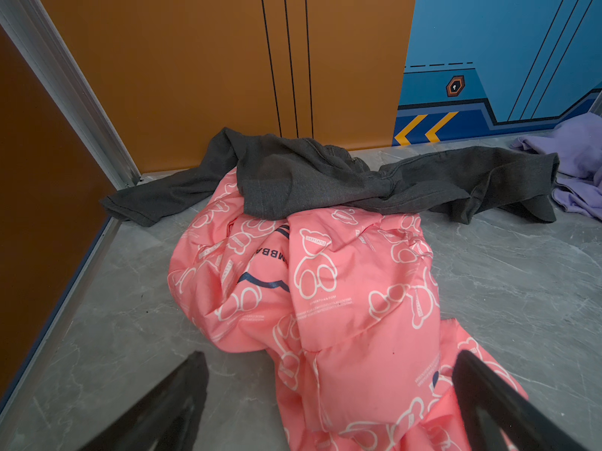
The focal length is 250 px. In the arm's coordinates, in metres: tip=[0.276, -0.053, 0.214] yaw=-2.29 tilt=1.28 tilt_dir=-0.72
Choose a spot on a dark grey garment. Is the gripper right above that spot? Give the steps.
Dark grey garment: at (295, 176)
Going straight down, the gripper lands at: (332, 429)
Gap right in the image ≈ -0.044 m
Gap up in the image ≈ 0.223 m
Image right, in the arm's axes = (cos(yaw), sin(yaw)) = (cos(-2.29), sin(-2.29)) = (-0.659, -0.752)
Image up, in the arm's axes = (-sin(yaw), cos(yaw)) = (0.752, -0.659)
Move = gap right · image right + gap up · image up = -0.044 · (-0.659, -0.752) + 0.223 · (0.752, -0.659) = (0.197, -0.114) m
Target = tip + move = (0.276, -0.053) + (0.197, -0.114) = (0.473, -0.167) m
Length of the move = √(0.197² + (-0.114)²) = 0.228 m
Lined up (within 0.02 m)? 0.228 ≥ 0.02, so no
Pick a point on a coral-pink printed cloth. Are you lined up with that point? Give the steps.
Coral-pink printed cloth: at (315, 287)
Going straight down, the gripper lands at: (332, 429)
Gap right in the image ≈ -0.014 m
Gap up in the image ≈ 0.084 m
Image right, in the arm's axes = (cos(yaw), sin(yaw)) = (cos(-2.29), sin(-2.29)) = (-0.659, -0.752)
Image up, in the arm's axes = (-sin(yaw), cos(yaw)) = (0.752, -0.659)
Move = gap right · image right + gap up · image up = -0.014 · (-0.659, -0.752) + 0.084 · (0.752, -0.659) = (0.072, -0.045) m
Target = tip + move = (0.276, -0.053) + (0.072, -0.045) = (0.348, -0.098) m
Length of the move = √(0.072² + (-0.045)²) = 0.085 m
Lined up (within 0.02 m)? 0.085 ≥ 0.02, so no
